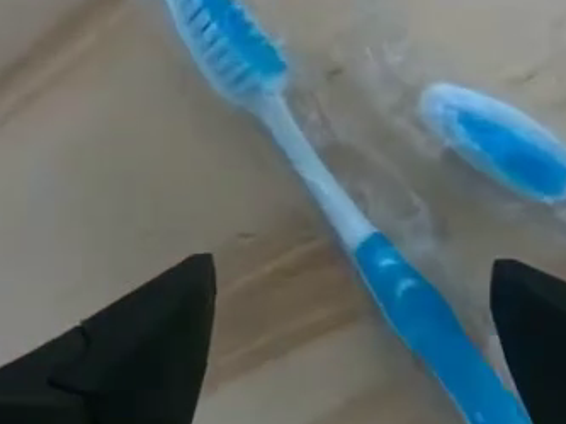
The end effector reaches the toothbrush at (233, 50) with its fingertips after moving 25 mm left, 42 mm up and 20 mm forward.
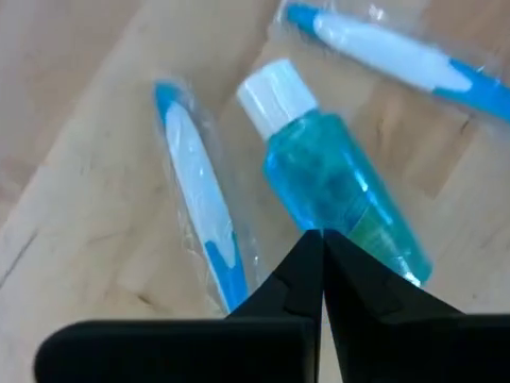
The end effector reaches the white cap at (276, 97) with its fingertips after moving 16 mm left, 44 mm up and 19 mm forward.
